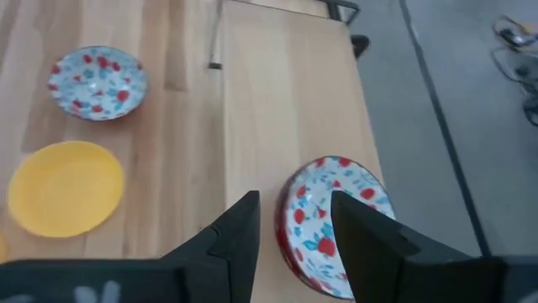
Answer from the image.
Moving forward 16 centimetres along where it's aimed, does the hand stay short of the yellow bowl at pixel <65, 183>? Write 1 for yes and 0 for no. 1
Is it an upward or downward move in the gripper's image to point at the floral mini bowl at pixel <97, 78>? Answer in a sentence. Going by the hand-eye camera, the hand must shift toward the floral mini bowl at pixel <97, 78> up.
Operator question: is the yellow bowl at pixel <65, 183> to the gripper's left in this view? Write 1 for yes and 0 for no. 1
